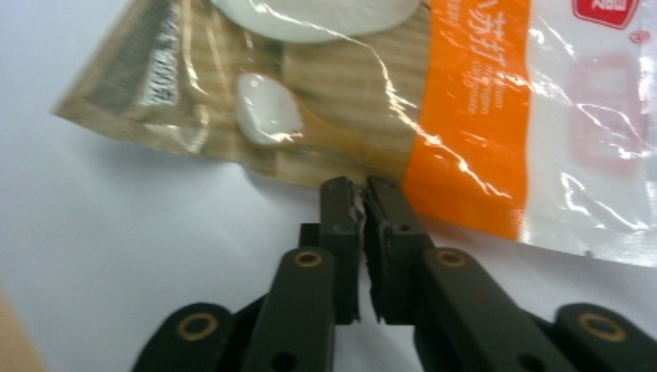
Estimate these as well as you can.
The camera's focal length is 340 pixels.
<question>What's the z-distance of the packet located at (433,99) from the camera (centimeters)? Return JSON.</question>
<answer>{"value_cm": 10.6}</answer>
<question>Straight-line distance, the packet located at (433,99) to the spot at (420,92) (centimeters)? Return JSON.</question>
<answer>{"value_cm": 0.5}</answer>
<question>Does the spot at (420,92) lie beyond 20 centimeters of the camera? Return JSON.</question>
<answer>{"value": false}</answer>
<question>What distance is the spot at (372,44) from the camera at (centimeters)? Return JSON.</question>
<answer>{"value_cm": 10.7}</answer>
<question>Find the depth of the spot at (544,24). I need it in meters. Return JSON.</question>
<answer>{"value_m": 0.119}</answer>
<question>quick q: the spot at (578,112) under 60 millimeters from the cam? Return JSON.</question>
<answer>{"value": false}</answer>
